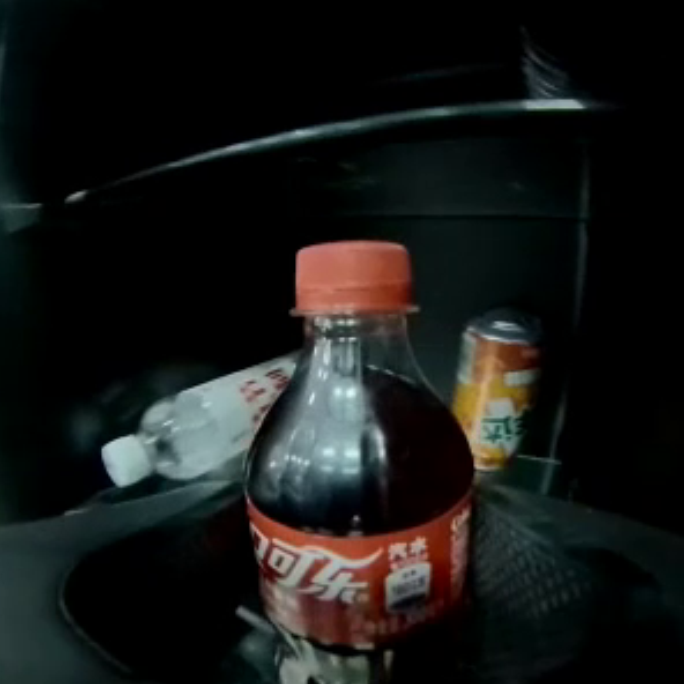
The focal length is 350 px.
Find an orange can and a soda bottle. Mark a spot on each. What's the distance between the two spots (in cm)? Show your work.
Orange can: pixel (497, 391), depth ≈ 24.2 cm
Soda bottle: pixel (359, 502), depth ≈ 6.6 cm
Offset across the image ≈ 10.2 cm
Depth offset = 24.2 - 6.6 = 17.6 cm
Distance = √(offset across the image² + depth offset²) = √(10.2² + 17.6²) = 20.3 cm
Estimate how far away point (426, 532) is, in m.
0.07
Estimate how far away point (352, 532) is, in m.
0.06
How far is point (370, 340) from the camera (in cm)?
8.0
